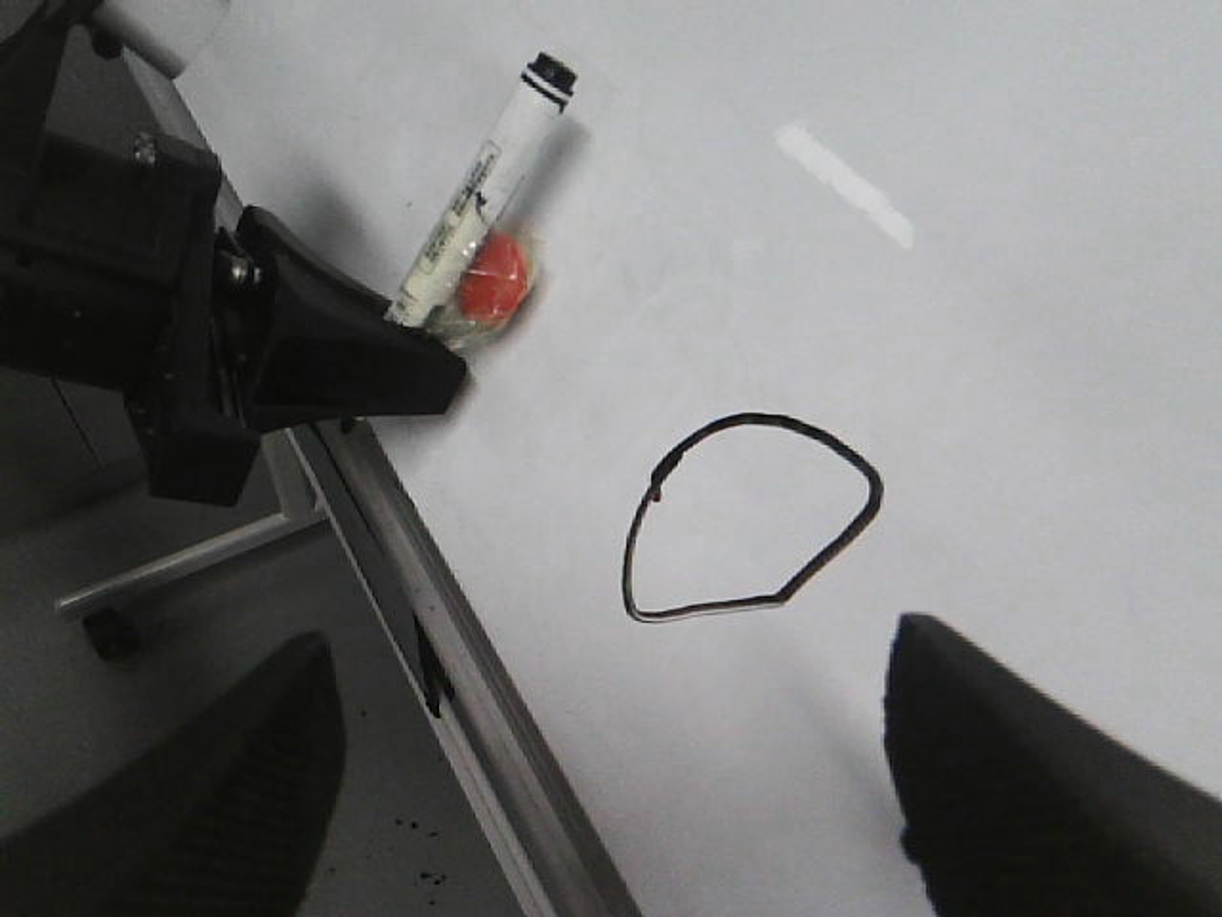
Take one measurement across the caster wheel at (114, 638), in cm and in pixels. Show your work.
Physical span: about 7.2 cm
Endpoints: (101, 612), (125, 659)
Apparent span = sqrt((125 - 101)^2 + (659 - 612)^2) = 53 px
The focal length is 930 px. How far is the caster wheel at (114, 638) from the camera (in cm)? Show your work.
Distance from the camera = focal length * physical span / apparent span = 930 * 7.2 / 53 = 126.3 cm
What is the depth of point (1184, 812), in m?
0.07
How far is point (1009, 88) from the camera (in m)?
0.21
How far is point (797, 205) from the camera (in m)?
0.24
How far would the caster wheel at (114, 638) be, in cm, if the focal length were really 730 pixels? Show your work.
Distance from the camera = focal length * physical span / apparent span = 730 * 7.2 / 53 = 99.2 cm
